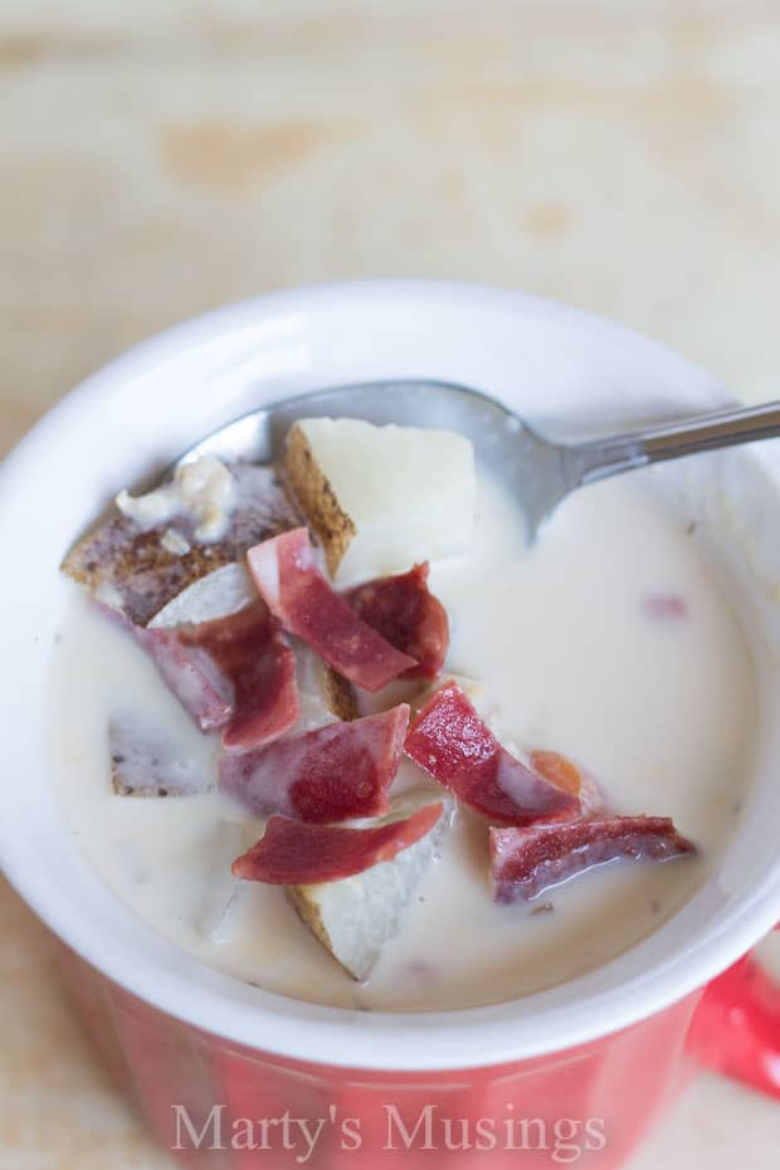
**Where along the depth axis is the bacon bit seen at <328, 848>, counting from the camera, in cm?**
It's roughly 31 centimeters from the lens.

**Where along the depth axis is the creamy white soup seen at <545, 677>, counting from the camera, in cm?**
It's roughly 35 centimeters from the lens.

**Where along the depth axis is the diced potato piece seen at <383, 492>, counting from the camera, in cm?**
It's roughly 36 centimeters from the lens.

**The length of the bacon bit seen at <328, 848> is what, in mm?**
That's around 29 millimeters.

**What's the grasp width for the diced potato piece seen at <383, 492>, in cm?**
That'd be about 3 centimeters.

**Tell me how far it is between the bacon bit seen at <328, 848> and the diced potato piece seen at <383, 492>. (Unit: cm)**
They're about 7 centimeters apart.

